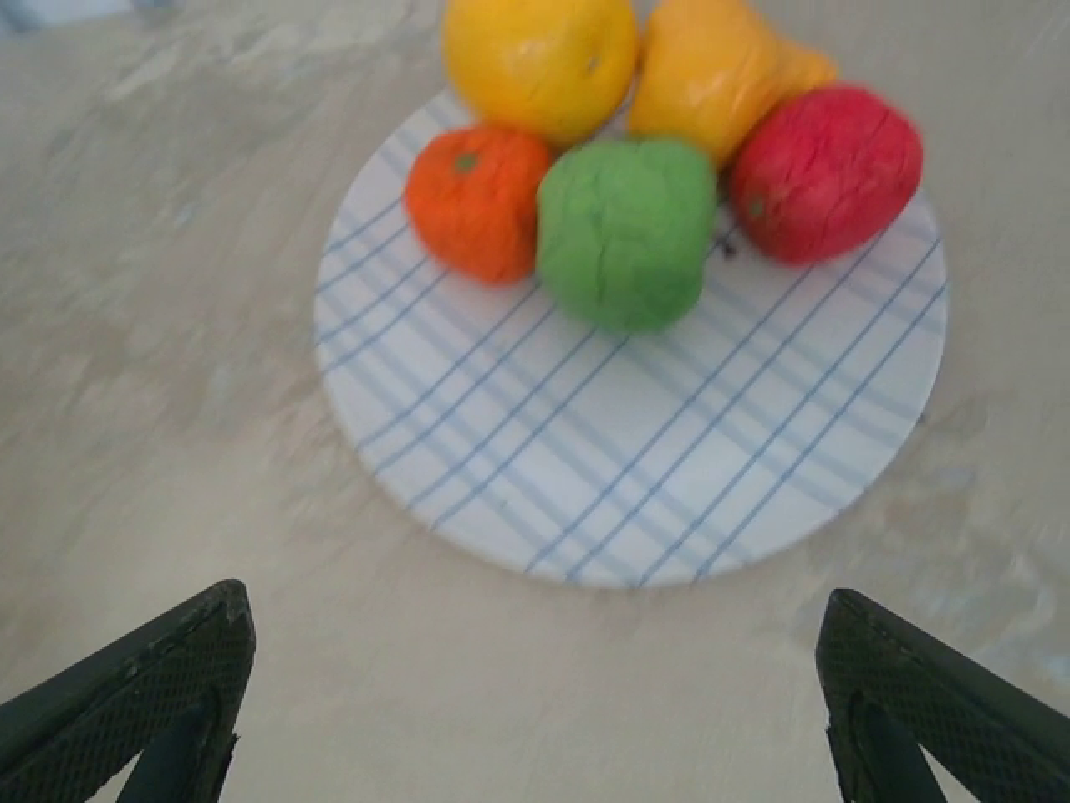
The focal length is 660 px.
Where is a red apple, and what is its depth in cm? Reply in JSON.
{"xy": [825, 168], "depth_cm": 22.1}
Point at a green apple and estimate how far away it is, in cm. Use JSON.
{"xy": [627, 226], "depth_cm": 20.9}
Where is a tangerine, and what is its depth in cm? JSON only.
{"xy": [477, 201], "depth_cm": 23.7}
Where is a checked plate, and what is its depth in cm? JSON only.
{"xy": [669, 485], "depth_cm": 24.2}
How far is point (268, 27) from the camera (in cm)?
36.4
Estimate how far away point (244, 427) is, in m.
0.278
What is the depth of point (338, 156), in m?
0.324
